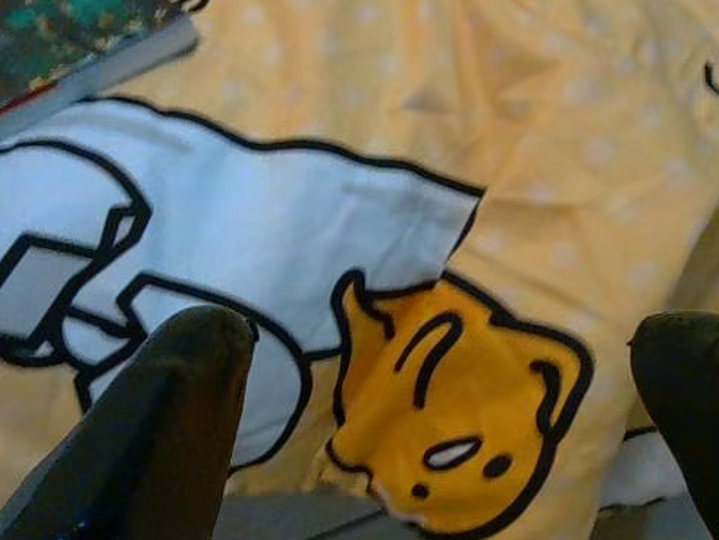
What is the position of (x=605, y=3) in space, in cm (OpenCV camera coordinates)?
(11.6, -12.6, 27.5)

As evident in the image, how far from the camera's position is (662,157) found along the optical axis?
0.754ft

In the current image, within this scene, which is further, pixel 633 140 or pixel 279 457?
pixel 279 457

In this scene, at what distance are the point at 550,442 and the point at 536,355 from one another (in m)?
0.033

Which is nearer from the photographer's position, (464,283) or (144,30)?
(464,283)

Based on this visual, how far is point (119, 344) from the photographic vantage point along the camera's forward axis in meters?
0.242

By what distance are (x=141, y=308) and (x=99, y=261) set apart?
0.025m

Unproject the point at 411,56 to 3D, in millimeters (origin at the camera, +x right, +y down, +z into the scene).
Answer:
(24, -97, 272)

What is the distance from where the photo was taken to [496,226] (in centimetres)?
24.5

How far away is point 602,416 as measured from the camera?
0.727 ft

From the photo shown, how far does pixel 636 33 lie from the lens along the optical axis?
266 millimetres

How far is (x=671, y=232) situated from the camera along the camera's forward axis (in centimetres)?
22.3

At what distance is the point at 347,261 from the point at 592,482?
0.134 meters

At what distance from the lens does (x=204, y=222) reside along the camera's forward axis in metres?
0.255

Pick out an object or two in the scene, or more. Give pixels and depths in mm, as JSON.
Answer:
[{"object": "printed yellow character", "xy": [452, 404], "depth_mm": 248}]

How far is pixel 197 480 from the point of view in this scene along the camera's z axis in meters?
0.077

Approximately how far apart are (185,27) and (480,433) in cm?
23.1
